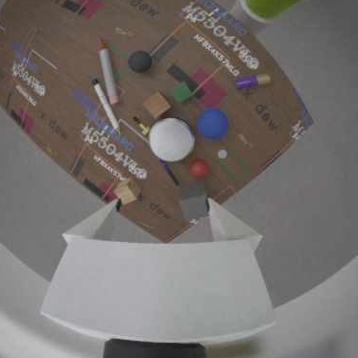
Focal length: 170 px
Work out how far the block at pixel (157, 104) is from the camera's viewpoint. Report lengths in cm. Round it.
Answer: Depth: 26 cm.
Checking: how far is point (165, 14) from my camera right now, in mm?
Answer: It's roughly 205 mm from the lens.
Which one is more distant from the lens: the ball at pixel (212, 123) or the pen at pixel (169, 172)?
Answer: The farther one is the pen.
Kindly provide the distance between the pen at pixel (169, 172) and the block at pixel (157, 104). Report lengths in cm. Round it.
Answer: They're about 15 cm apart.
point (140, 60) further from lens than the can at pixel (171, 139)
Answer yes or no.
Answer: no
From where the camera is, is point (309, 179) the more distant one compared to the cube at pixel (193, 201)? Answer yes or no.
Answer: yes
